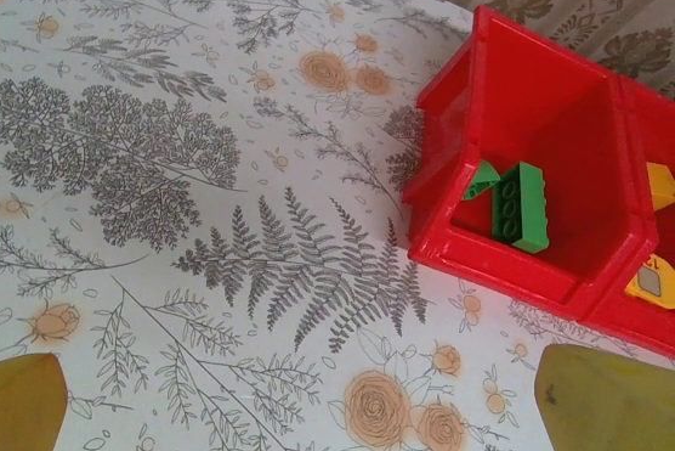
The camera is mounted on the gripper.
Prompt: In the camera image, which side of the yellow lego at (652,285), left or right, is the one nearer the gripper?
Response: left

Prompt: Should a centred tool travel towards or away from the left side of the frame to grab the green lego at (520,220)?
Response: away from

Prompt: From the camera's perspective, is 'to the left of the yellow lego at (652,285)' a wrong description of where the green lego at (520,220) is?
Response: no

